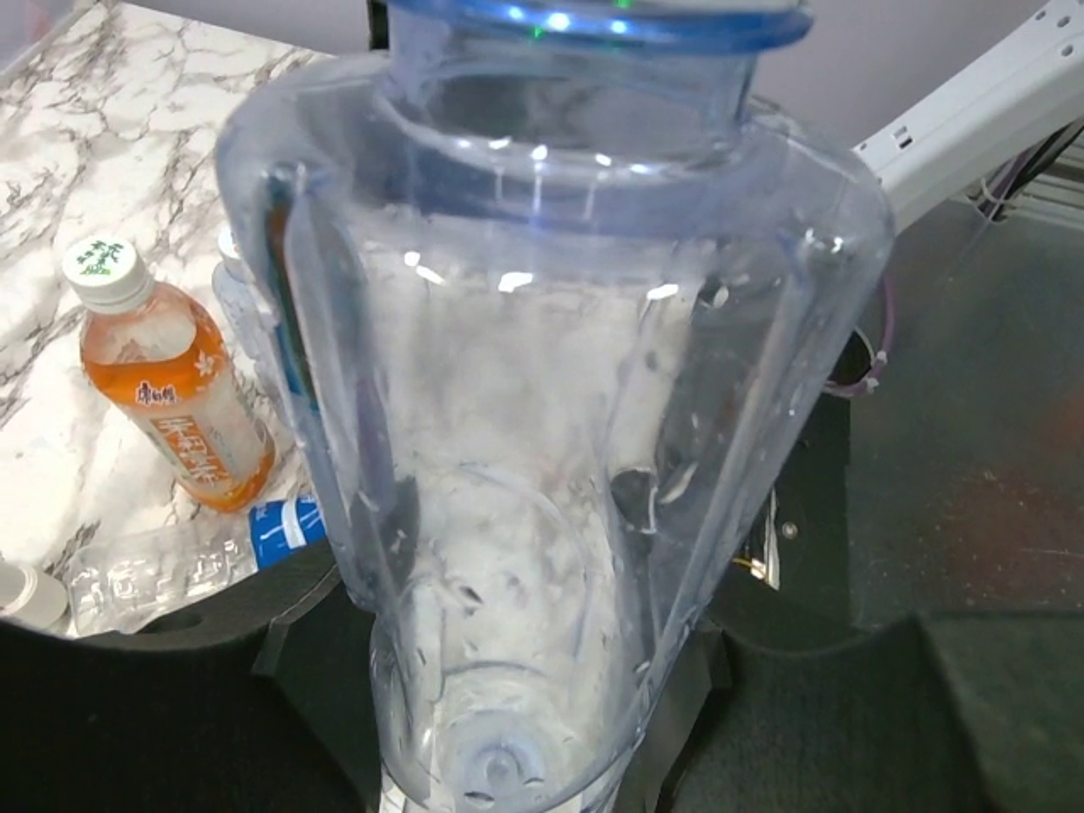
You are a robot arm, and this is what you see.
With the gripper at the image centre, which of its sides is less likely to bump the bottle at pixel <153, 351>, right or left? Right
When the white cap at pixel <107, 275> is dragged toward the photo's centre, which side of it leads, left or right? Right
Claim one: the bottle at pixel <153, 351> is bigger than the white cap at pixel <107, 275>. Claim two: the white cap at pixel <107, 275> is bigger than the bottle at pixel <153, 351>. Which claim is true, claim one or claim two? Claim one
To move the bottle at pixel <153, 351> away from the middle of the image, do I slide it right or left? Left
